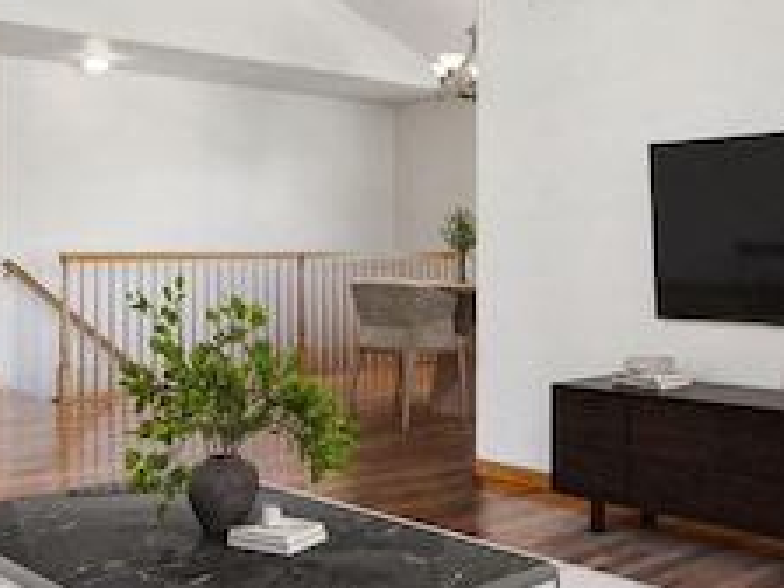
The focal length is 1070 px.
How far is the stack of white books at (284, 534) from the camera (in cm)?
229.3
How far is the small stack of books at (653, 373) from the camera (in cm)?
420.3
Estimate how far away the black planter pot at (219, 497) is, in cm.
238.9
